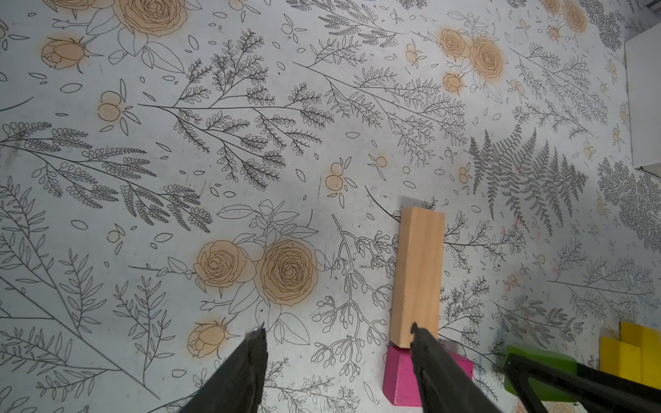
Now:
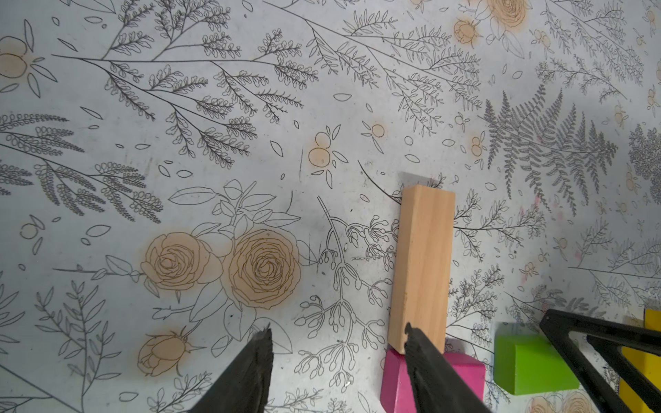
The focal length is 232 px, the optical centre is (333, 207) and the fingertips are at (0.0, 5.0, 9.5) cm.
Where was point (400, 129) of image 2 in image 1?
[400, 161]
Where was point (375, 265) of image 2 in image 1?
[379, 273]
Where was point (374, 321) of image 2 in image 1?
[378, 321]
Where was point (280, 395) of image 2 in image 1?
[298, 381]
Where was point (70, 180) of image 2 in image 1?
[145, 198]
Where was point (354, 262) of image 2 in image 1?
[361, 269]
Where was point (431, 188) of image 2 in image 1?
[425, 209]
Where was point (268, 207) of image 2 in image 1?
[293, 222]
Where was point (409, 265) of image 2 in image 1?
[407, 273]
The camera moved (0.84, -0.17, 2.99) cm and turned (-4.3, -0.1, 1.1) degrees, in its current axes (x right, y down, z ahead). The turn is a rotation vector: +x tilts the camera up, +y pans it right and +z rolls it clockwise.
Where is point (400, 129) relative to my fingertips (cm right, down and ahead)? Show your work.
Match in image 1: (400, 161)
Lens distortion: small, but non-square pixels can throw off triangulation
Depth by eye ≈ 15.0 cm
Right of the camera ≈ 4.4 cm
Down from the camera ≈ -4.7 cm
From the fingertips = (right, down, depth) - fingertips = (4.4, -4.7, 15.0) - (0.0, 5.0, 9.5) = (4.4, -9.7, 5.5) cm
If I closed now, would that point be between the fingertips? no
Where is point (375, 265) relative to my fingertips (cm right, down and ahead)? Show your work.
Match in image 1: (379, 273)
Lens distortion: small, but non-square pixels can throw off triangulation
Depth by eye ≈ 13.9 cm
Right of the camera ≈ 2.5 cm
Down from the camera ≈ 3.2 cm
From the fingertips = (right, down, depth) - fingertips = (2.5, 3.2, 13.9) - (0.0, 5.0, 9.5) = (2.5, -1.8, 4.4) cm
If I closed now, would that point be between the fingertips? no
